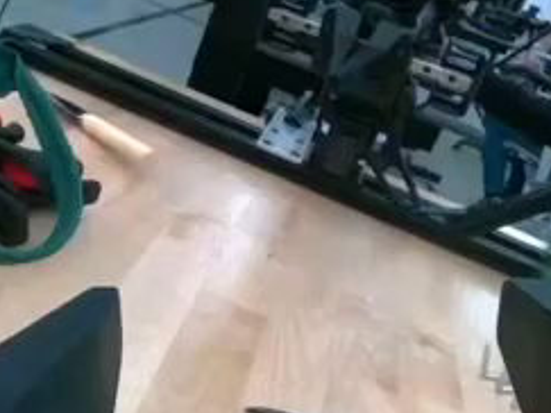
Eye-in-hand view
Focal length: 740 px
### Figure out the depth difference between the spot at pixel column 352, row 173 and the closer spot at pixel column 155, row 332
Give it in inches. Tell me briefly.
Approximately 13.0 inches.

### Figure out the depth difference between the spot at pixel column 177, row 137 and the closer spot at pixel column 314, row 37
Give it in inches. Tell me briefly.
Approximately 5.0 inches.

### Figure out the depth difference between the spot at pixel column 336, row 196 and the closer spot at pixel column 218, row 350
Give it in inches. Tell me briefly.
Approximately 12.6 inches.

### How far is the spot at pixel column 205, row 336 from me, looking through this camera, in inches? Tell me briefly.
Estimated at 17.4 inches.

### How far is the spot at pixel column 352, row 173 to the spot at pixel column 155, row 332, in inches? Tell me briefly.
About 14.9 inches, straight-line.

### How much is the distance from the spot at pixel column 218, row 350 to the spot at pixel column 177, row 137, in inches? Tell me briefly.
About 13.7 inches.

